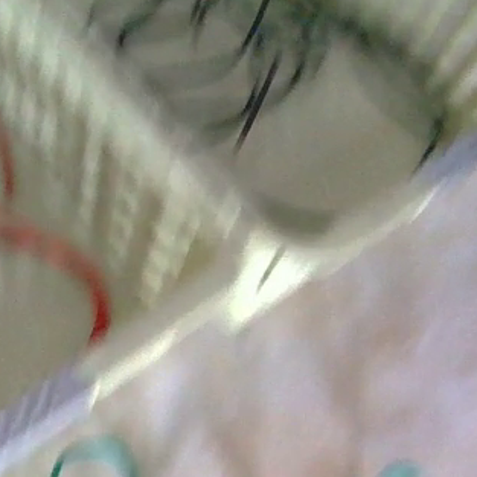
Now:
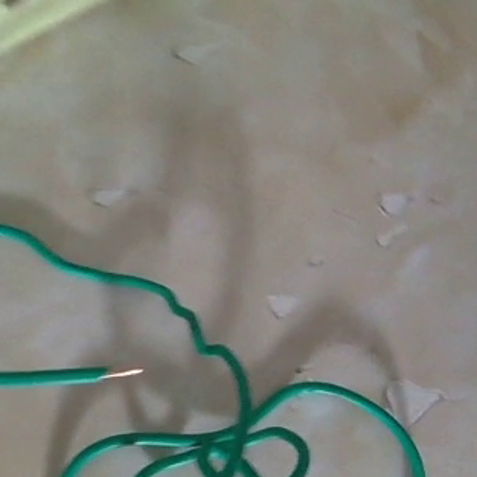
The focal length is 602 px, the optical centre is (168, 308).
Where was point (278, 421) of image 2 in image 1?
out of view
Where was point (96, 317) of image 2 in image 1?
out of view
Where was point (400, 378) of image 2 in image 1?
out of view
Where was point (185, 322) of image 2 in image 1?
out of view
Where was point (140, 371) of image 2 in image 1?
out of view
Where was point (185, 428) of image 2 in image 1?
out of view
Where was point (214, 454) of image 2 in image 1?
out of view
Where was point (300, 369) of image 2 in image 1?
out of view
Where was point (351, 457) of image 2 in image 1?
out of view
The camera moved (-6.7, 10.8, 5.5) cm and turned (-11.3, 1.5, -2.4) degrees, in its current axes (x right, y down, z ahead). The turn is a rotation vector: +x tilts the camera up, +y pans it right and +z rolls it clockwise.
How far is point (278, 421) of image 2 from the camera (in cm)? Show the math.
In image 1: out of view, so can't triangulate
Depth by eye ≈ 15.3 cm
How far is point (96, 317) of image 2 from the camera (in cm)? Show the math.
In image 1: out of view, so can't triangulate
Depth by eye ≈ 15.2 cm
